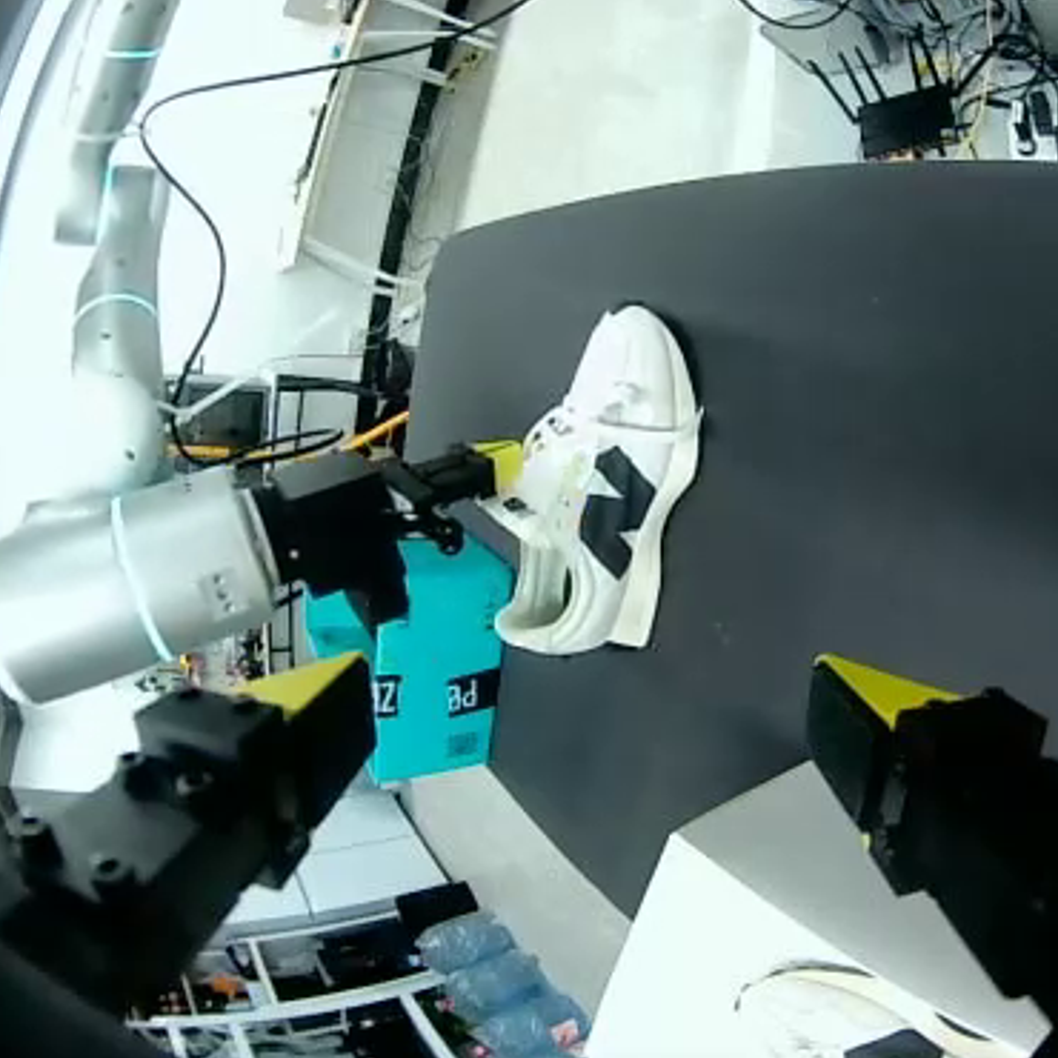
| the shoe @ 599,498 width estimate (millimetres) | 123 |
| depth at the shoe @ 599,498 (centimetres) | 45 |
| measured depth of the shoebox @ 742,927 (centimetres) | 22 |
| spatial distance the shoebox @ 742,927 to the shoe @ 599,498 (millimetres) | 314 |
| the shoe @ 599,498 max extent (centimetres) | 29 |
